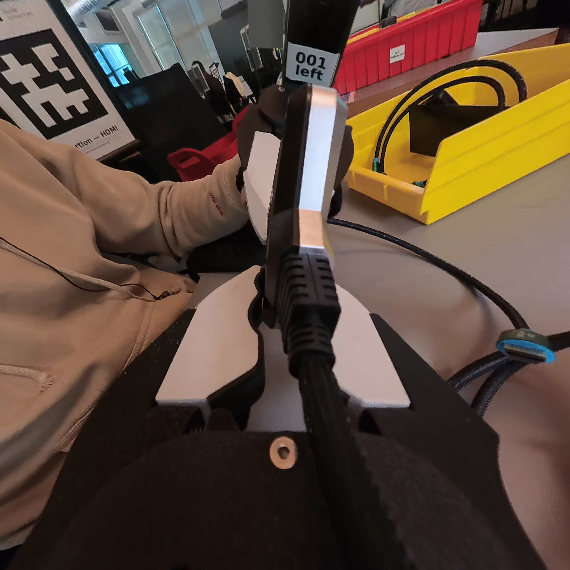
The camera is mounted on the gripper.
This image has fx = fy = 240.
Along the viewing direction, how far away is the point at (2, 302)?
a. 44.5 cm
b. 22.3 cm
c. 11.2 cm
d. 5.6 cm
b
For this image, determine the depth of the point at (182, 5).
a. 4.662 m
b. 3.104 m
a
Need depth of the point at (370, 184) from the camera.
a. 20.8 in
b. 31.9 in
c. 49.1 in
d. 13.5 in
d
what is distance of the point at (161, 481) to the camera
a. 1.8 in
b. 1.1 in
a
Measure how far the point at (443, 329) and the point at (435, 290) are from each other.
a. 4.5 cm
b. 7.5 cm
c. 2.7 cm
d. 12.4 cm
a
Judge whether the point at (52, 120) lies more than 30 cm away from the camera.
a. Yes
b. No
a
